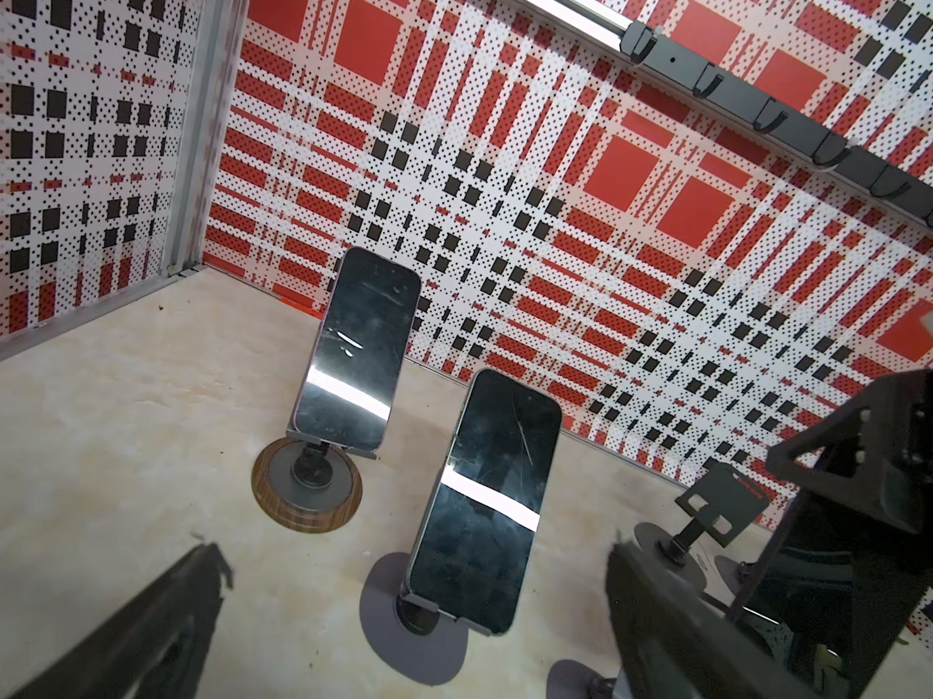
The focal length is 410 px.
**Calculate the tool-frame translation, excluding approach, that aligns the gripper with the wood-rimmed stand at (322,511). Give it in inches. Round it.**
left 3, down 7

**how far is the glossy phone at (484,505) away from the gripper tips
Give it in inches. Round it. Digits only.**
7

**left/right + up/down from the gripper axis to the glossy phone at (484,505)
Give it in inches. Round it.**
right 2, down 5

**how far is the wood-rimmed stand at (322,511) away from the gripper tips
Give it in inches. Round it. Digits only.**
10

